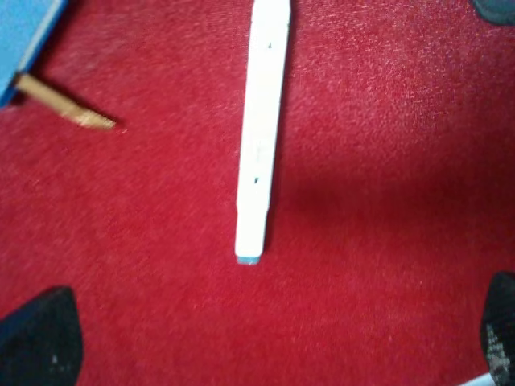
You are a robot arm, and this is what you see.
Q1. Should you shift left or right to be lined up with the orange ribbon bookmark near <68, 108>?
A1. Left

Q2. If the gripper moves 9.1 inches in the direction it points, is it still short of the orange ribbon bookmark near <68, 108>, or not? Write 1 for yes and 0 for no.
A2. 0

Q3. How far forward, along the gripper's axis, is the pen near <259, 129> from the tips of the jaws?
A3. 12.2 centimetres

